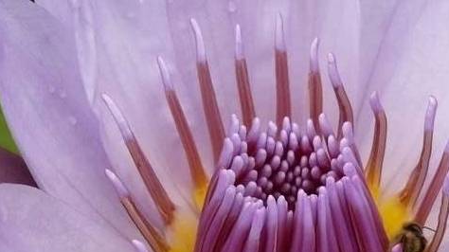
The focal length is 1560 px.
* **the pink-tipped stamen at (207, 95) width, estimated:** 2 mm.
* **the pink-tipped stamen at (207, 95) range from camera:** 236 mm.
